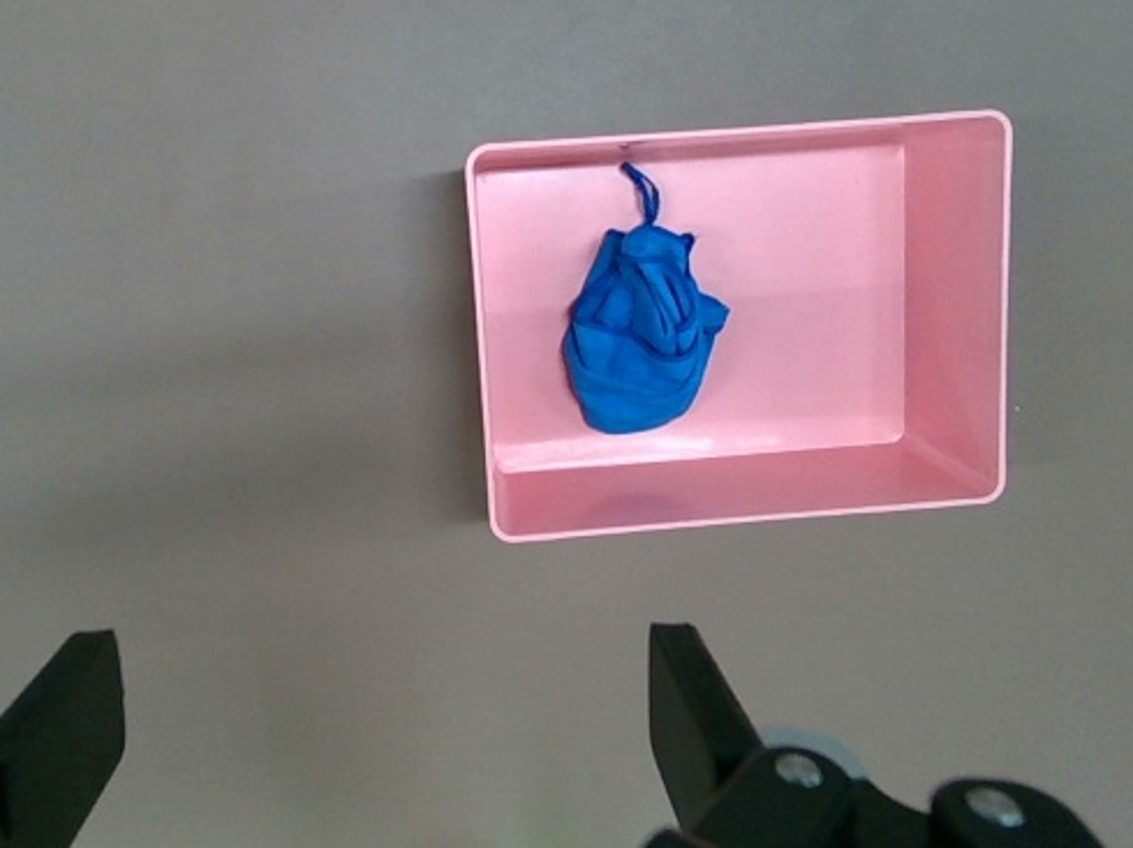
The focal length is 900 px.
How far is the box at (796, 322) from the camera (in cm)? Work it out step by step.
Actual size: about 32.8 cm
Edges: (480, 344), (1006, 308)
Apparent size = sqrt((1006 - 480)^2 + (344 - 308)^2) = 527 px
Depth = focal length * actual size / apparent size = 900 * 32.8 / 527 = 56.0 cm
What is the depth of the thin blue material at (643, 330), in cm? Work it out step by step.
Actual size: about 14.3 cm
Edges: (608, 430), (677, 234)
Apparent size = sqrt((677 - 608)^2 + (430 - 234)^2) = 208 px
Depth = focal length * actual size / apparent size = 900 * 14.3 / 208 = 61.9 cm
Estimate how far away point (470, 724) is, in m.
0.672
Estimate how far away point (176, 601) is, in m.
0.653
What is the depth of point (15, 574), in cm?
64.7
